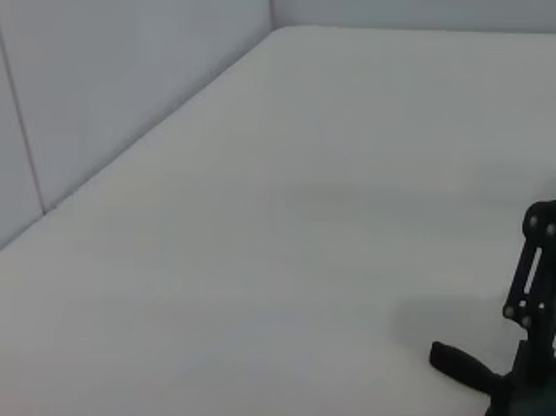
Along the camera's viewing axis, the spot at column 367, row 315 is 22.5 inches out.
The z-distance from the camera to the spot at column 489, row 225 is 25.6 inches.
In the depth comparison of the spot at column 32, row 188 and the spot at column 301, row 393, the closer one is the spot at column 301, row 393.
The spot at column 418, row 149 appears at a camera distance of 29.7 inches.
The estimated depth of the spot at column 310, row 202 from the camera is 27.4 inches.
